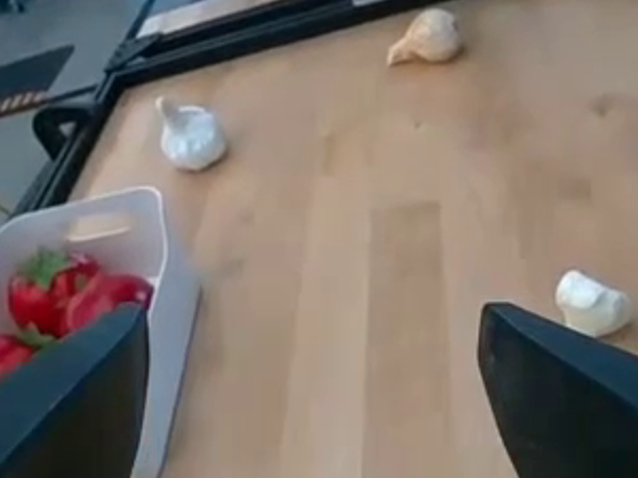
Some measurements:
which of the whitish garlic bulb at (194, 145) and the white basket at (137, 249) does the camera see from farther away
whitish garlic bulb
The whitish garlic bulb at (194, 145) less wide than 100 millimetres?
yes
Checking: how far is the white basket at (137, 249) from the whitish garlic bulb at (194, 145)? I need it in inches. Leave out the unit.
5
